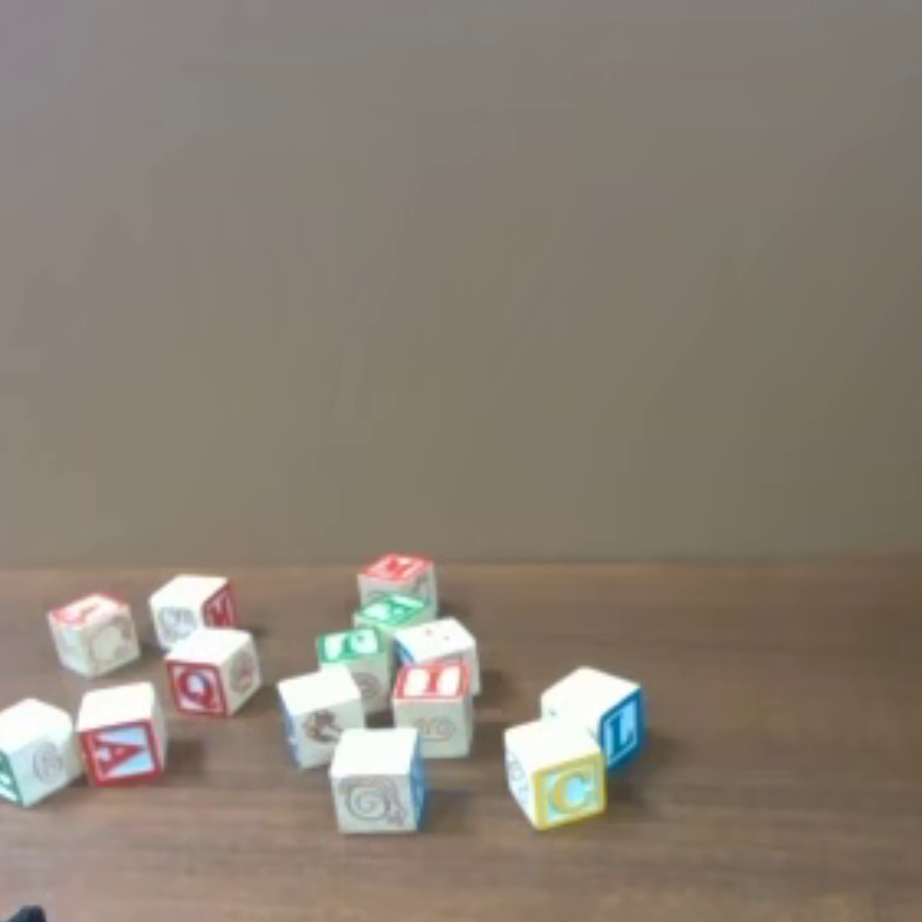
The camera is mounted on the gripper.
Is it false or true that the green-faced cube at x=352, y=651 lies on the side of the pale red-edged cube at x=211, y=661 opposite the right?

False

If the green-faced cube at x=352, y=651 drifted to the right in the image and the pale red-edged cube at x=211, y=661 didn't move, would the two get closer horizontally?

No

